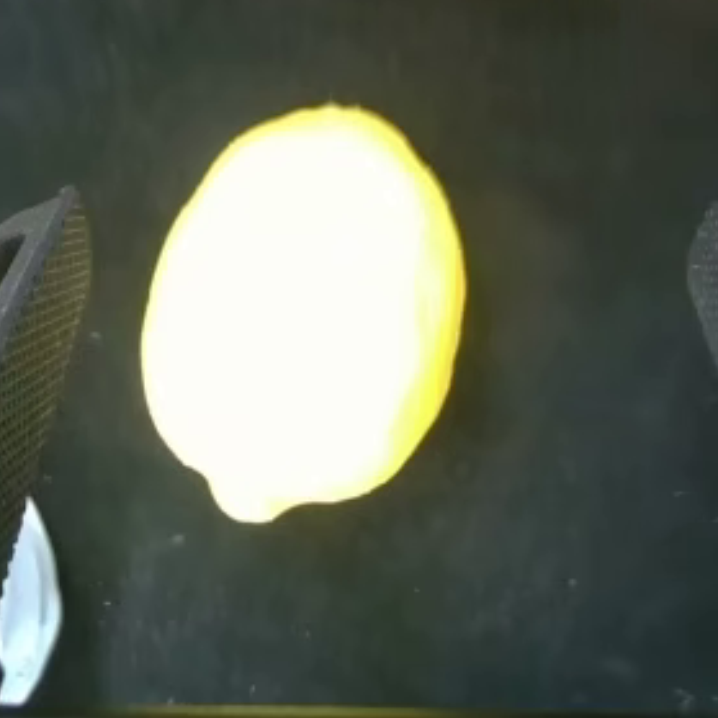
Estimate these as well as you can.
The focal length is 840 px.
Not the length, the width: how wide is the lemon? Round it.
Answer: 3 in
